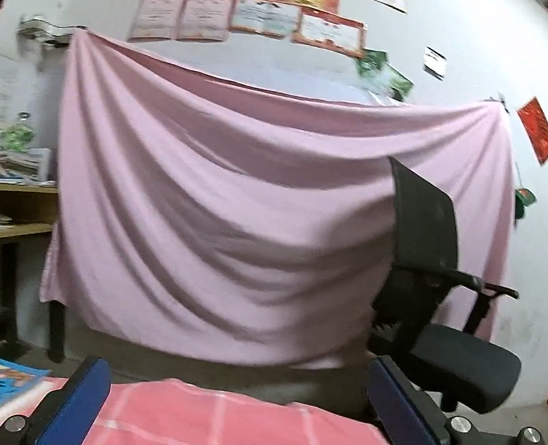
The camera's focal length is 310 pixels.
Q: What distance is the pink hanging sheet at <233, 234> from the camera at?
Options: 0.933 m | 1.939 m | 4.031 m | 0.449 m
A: 0.933 m
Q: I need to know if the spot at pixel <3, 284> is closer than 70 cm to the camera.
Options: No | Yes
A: No
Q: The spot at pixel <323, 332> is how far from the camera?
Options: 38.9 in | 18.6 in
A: 38.9 in
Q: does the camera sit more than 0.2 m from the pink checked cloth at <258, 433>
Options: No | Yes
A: Yes
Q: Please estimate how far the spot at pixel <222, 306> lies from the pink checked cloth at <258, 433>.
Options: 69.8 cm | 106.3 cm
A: 69.8 cm
